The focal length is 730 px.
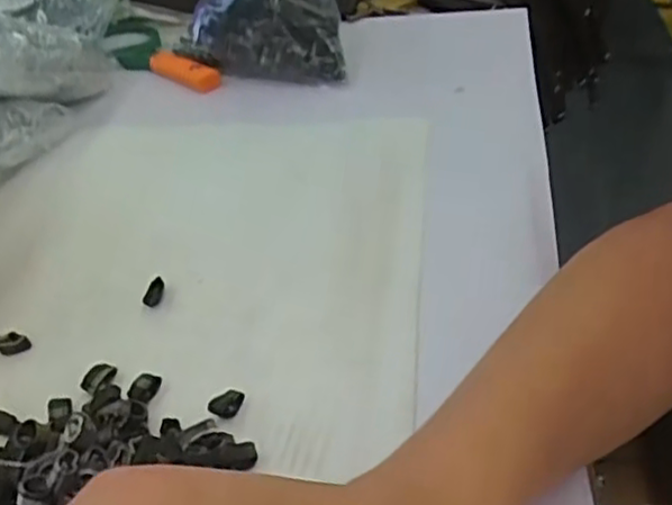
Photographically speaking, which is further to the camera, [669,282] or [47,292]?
[47,292]

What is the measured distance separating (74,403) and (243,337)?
0.308ft

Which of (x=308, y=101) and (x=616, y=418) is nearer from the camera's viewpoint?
(x=616, y=418)

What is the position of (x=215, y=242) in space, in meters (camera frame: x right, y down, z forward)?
(-0.076, -0.006, 0.465)

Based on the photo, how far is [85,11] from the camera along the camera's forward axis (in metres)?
0.75

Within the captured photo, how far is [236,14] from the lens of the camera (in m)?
0.65

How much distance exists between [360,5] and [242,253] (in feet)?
1.38

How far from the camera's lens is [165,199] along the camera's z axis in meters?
0.50

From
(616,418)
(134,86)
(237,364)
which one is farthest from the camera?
(134,86)

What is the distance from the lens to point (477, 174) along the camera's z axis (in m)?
0.76

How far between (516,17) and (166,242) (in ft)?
1.43

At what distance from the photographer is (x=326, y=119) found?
642 mm

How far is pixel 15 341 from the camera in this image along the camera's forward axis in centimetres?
42.1

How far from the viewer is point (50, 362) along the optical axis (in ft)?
1.36

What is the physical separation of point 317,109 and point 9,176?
25.6cm

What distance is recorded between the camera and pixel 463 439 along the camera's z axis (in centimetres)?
24.9

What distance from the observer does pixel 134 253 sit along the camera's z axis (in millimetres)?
468

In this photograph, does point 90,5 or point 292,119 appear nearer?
point 292,119

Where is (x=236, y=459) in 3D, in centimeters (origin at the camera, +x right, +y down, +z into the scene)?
(-4.6, 9.6, 34.1)

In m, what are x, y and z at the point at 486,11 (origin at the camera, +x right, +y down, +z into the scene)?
(0.148, -0.237, 0.724)

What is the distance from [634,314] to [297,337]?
17.1 centimetres

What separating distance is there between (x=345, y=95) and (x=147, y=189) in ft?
0.72

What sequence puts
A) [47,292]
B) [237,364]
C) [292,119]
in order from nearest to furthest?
[237,364], [47,292], [292,119]
